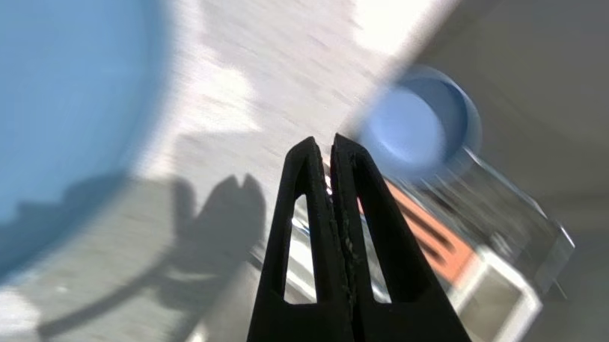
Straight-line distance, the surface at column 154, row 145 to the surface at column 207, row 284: 6.4 cm.
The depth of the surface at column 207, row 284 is 20.5 cm.
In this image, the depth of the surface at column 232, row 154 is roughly 21.3 cm.
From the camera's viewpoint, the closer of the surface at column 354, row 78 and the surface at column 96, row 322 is the surface at column 96, row 322.
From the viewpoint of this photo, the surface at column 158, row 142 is 20.9 cm away.
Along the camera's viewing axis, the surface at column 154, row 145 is 20.9 cm out.
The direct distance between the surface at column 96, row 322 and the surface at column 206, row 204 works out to 6.6 cm.
